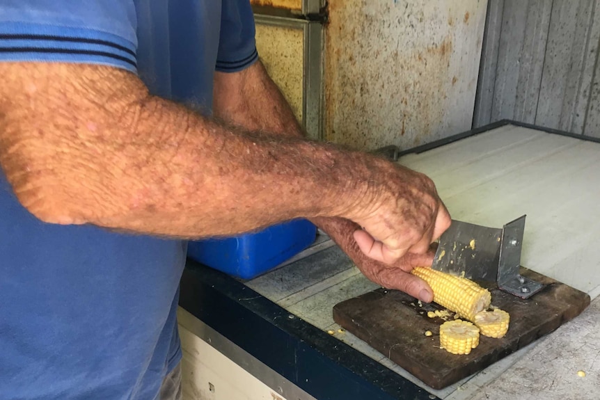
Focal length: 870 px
Is the cut corn piece at [455, 292] out past 200cm from the camera? Reply YES or NO.
NO
Can you tell how much farther the camera is from the blue plastic container at [254, 248] than from the wooden chopping board at [425, 353]?
roughly 18.2cm
How far does the camera sit from the surface at [54, 81]?
roughly 78.3cm
